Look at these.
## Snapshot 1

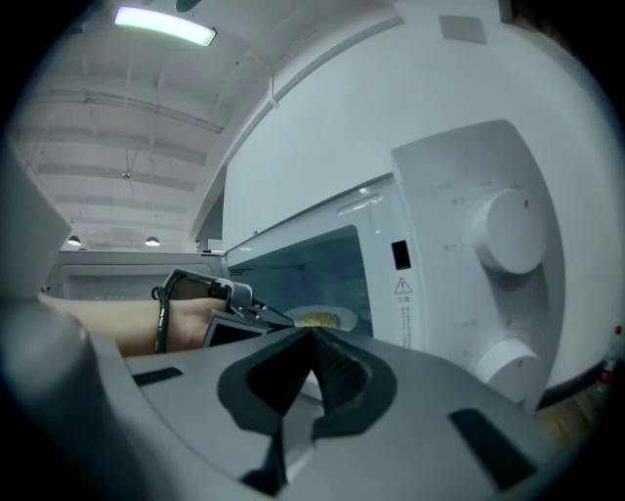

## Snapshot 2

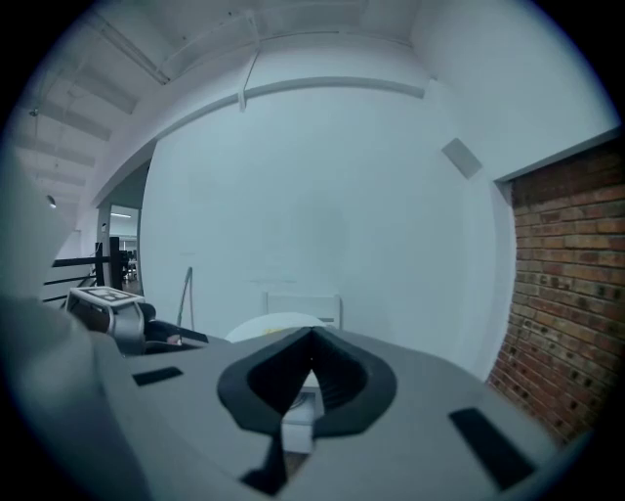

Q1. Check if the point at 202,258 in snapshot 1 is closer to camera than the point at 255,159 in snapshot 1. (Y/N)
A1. Y.

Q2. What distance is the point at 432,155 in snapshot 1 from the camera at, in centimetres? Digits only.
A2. 6.5

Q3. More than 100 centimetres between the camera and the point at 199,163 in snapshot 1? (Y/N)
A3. Y.

